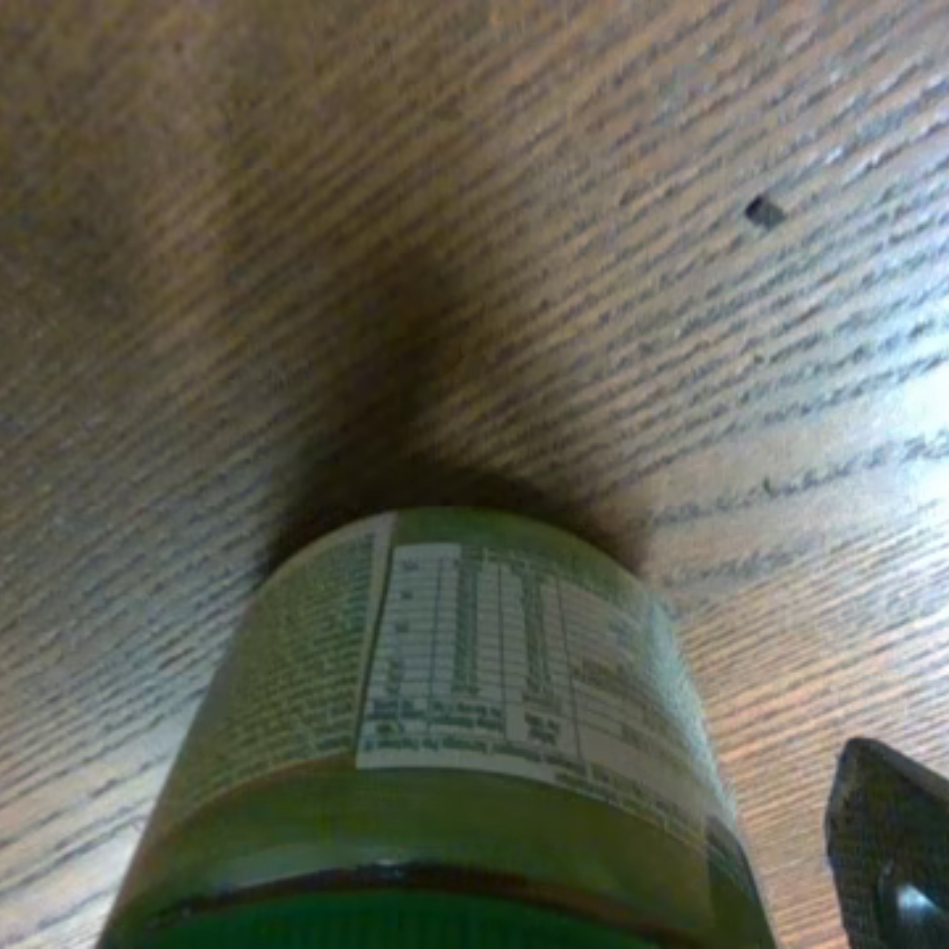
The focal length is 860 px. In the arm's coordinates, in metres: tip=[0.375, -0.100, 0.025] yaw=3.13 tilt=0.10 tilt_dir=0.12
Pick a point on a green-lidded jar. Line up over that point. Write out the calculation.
Green-lidded jar: pixel (441, 789)
Where the gripper would land: (414, 608)
Gap right in the image ≈ 0.006 m
Gap up in the image ≈ 0.017 m (measured parallel to the ground, though from here the point appears below the landing spot)
Image right, in the arm's axes = (cos(yaw), sin(yaw)) = (cos(3.13), sin(3.13)) = (-1.000, 0.012)
Image up, in the arm's axes = (-sin(yaw), cos(yaw)) = (-0.012, -1.000)
Move = gap right * image right + gap up * image up = 0.006 * (-1.000, 0.012) + 0.017 * (-0.012, -1.000) = (-0.006, -0.017) m
Goal = tip + move = (0.375, -0.100) + (-0.006, -0.017) = (0.369, -0.117) m
Distance to move = sqrt((-0.006)^2 + (-0.017)^2) = 0.018 m
Lined up before moving (within 0.02 m)? 0.018 < 0.02, so yes
